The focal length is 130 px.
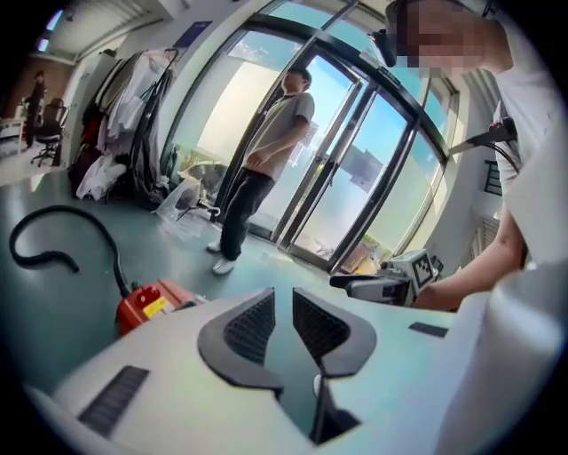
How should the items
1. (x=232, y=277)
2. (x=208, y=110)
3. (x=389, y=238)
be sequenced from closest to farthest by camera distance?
1. (x=232, y=277)
2. (x=208, y=110)
3. (x=389, y=238)

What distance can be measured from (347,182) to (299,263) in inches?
42.40

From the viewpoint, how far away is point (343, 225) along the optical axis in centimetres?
152.6

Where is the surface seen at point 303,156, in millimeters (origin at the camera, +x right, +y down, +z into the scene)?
(207, -712, 1281)

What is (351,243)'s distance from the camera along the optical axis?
1568 millimetres

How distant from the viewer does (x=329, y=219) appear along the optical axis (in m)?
1.503

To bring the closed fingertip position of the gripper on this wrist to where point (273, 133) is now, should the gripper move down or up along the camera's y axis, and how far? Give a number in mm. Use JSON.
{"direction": "up", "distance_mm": 673}

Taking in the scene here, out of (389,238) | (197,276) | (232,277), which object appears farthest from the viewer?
(389,238)

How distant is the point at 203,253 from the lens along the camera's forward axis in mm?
945

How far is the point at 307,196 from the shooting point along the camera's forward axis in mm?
1395

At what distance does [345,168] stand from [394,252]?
1.463m

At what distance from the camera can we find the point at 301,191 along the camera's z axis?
4.547ft

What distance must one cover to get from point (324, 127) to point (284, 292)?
1621 millimetres

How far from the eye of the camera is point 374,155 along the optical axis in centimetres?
125.4

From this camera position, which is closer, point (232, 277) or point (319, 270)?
point (232, 277)

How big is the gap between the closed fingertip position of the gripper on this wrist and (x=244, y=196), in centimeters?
80.9

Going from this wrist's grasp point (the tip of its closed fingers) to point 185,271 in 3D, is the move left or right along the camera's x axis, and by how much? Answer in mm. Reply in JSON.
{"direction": "left", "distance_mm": 637}

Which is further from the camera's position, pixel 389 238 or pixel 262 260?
pixel 389 238

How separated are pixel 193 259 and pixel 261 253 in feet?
2.173

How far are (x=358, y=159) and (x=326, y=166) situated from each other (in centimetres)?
41.3

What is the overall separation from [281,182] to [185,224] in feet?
3.400

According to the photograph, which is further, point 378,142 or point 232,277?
point 378,142

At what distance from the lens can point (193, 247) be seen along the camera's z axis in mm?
935

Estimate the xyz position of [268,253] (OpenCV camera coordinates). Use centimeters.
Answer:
(-16.5, 29.7, 141.3)

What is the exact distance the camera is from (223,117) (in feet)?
3.761

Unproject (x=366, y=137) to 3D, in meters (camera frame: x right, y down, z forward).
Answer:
(0.911, -0.984, 1.189)

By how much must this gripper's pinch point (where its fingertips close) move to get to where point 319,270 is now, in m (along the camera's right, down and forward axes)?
(0.454, 0.518, 1.528)
